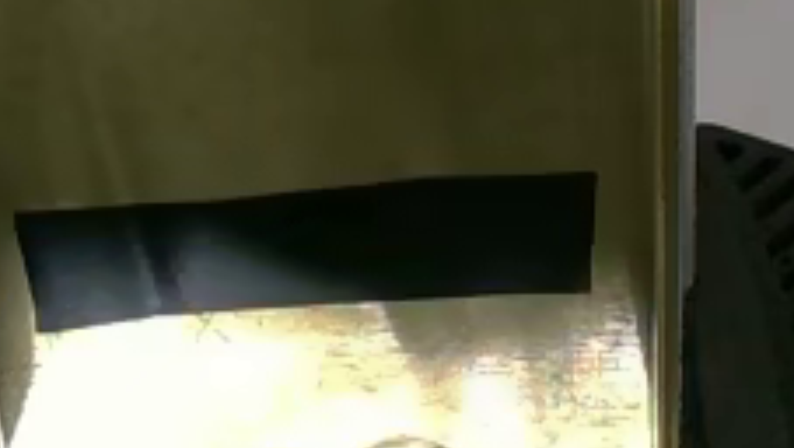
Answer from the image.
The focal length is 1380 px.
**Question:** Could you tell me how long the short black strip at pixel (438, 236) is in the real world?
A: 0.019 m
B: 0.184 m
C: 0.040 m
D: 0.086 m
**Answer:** C: 0.040 m

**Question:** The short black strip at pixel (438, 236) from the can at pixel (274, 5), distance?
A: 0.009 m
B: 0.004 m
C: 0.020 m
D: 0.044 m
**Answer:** C: 0.020 m

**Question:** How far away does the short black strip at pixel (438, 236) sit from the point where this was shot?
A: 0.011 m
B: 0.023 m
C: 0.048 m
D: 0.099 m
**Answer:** D: 0.099 m

